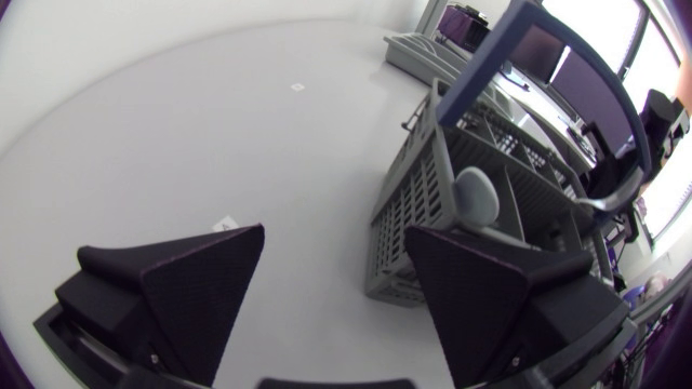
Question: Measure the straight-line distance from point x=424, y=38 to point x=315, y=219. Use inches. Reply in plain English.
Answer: Just about 27.4in.

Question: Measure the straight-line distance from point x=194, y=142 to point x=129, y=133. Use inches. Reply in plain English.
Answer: Just about 3.6in.

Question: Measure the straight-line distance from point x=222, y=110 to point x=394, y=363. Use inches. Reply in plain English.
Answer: Just about 12.1in.

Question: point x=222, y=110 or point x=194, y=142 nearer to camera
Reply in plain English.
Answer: The closer one is point x=194, y=142.

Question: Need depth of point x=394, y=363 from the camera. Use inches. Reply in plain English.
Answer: Close to 5.5in.

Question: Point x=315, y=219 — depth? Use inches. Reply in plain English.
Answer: Estimated at 8.1in.

